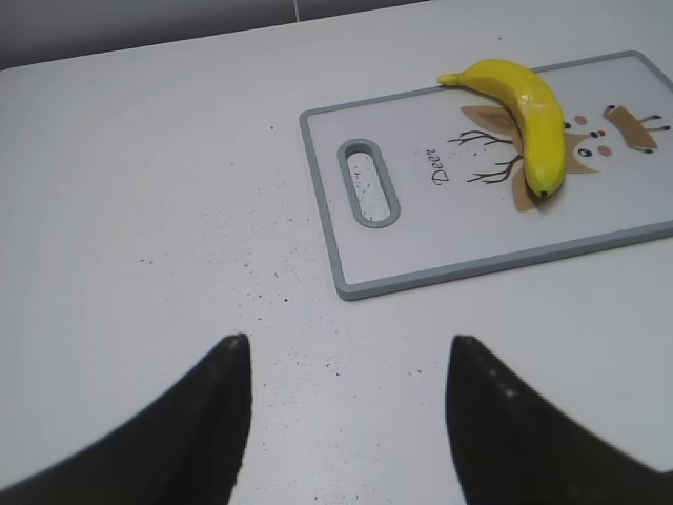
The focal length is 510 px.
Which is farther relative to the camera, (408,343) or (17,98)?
(17,98)

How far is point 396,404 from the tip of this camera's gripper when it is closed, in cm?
22.9

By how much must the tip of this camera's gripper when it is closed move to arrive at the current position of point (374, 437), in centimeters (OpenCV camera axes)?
(2.0, 9.2, 20.2)

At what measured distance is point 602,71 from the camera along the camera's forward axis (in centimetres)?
50.8

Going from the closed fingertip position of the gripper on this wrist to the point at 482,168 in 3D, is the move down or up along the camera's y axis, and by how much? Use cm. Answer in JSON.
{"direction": "up", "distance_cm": 9.1}

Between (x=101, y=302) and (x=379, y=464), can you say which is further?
(x=101, y=302)

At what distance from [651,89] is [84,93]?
1.898ft

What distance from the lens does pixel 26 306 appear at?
40.4 cm

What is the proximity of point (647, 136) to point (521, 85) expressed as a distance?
0.116m

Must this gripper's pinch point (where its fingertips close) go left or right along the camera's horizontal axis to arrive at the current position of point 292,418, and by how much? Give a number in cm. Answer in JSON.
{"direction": "left", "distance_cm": 3.2}

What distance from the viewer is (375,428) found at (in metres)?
0.325

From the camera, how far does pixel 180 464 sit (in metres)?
0.074

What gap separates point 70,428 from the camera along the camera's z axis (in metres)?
0.341

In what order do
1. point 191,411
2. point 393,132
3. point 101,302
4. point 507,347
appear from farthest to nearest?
point 393,132, point 101,302, point 507,347, point 191,411

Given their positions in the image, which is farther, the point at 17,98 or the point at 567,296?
the point at 17,98

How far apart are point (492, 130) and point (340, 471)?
0.317 metres

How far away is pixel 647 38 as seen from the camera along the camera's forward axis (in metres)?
0.547

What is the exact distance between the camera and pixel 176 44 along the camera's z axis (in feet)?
2.028

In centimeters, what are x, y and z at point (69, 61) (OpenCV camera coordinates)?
(-31.8, -20.7, 61.4)

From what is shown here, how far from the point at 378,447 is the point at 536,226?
0.206 metres

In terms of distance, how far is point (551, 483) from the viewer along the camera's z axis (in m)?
0.066

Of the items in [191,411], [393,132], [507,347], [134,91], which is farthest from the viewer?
[134,91]

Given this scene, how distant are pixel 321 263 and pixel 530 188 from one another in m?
0.182

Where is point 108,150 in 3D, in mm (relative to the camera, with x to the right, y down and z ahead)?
(-226, -85, 509)

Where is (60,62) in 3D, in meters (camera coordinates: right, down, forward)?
(-0.329, -0.206, 0.614)

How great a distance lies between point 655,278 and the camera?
1.228ft

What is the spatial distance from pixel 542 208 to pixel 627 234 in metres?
0.062
